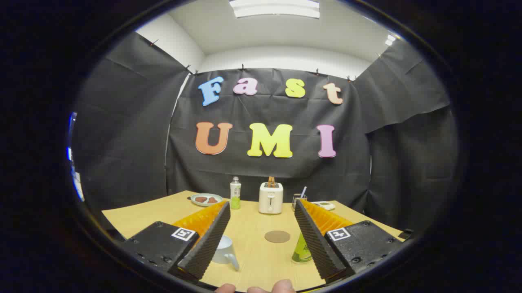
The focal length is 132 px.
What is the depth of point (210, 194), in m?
0.79
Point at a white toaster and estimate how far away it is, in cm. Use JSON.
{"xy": [270, 198], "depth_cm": 61.8}
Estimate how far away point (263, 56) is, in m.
1.31
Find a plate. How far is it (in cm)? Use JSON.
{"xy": [206, 199], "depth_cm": 69.1}
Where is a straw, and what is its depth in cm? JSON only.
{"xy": [304, 190], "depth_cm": 75.8}
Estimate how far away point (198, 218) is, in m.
0.09
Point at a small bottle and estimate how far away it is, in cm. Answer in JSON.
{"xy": [235, 193], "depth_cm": 66.2}
